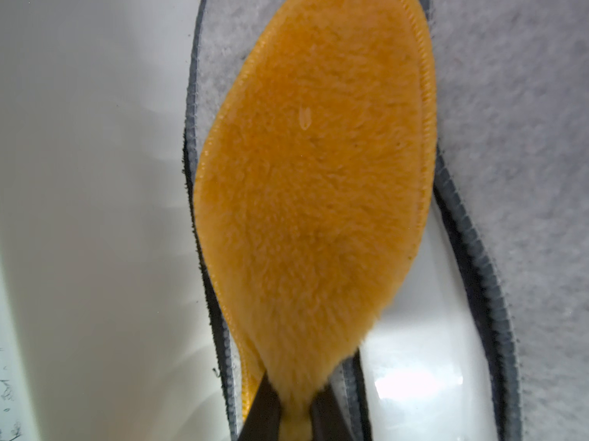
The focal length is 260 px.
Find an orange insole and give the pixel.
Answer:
[310,190]

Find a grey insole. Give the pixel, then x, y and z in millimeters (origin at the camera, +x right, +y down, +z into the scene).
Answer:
(539, 190), at (80, -9, 85)

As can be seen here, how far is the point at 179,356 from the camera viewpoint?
4.40 inches

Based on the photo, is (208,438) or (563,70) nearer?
(563,70)

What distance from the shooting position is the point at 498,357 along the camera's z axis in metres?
0.095

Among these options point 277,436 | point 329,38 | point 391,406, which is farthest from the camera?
point 391,406

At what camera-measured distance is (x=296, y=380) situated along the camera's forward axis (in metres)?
0.069

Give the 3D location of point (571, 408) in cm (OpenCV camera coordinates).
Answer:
(9.1, 5.8, 8.5)

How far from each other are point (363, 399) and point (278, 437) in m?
0.059

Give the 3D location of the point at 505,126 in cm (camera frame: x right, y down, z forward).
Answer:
(7.1, -2.9, 8.8)

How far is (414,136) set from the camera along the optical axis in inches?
3.06

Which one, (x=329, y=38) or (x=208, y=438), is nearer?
(x=329, y=38)

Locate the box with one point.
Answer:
(78, 190)

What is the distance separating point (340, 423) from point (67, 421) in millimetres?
76

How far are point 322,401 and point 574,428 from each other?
8.8 cm

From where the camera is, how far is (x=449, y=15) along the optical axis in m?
0.090

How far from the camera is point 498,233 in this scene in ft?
0.295

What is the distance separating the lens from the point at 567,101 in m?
0.083

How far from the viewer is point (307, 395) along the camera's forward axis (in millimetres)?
68
